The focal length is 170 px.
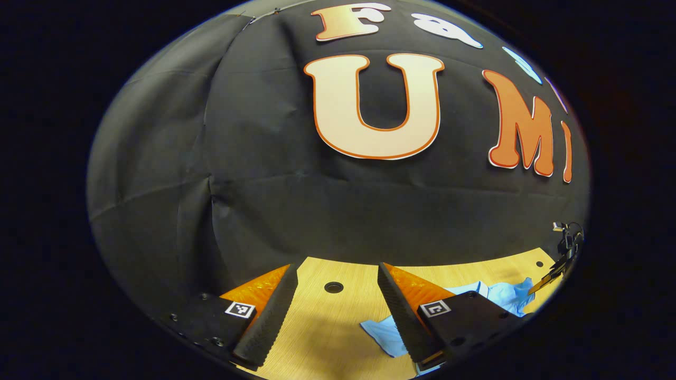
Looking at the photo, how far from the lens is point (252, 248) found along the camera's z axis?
18.14 inches

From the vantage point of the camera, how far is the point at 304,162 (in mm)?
443

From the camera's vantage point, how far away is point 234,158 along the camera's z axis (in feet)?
1.29

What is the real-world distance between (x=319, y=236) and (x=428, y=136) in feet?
1.40

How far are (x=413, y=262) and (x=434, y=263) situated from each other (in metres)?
0.08

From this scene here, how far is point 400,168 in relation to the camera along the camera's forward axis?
0.37 meters

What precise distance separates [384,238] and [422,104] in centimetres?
40.5

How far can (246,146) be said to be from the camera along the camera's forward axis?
400 millimetres

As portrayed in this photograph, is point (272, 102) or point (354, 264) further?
point (354, 264)

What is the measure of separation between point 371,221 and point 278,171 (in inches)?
11.78

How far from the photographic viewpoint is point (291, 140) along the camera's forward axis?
1.424 feet

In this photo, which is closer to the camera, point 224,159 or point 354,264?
point 224,159

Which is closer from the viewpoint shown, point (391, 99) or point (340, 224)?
point (391, 99)

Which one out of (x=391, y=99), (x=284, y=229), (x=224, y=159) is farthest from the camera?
(x=284, y=229)

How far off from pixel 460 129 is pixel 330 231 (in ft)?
1.53

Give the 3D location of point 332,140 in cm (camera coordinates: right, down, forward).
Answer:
(-1.1, -14.6, 39.0)

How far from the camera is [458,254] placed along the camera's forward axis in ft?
1.35

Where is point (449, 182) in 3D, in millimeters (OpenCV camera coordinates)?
(268, -31, 340)

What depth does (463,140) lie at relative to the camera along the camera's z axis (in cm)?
29.0

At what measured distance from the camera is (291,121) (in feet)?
1.39

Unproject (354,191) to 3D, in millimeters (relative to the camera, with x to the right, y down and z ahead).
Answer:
(42, -7, 424)

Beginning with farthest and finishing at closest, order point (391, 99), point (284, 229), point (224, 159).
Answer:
point (284, 229)
point (224, 159)
point (391, 99)

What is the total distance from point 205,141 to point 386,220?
565mm
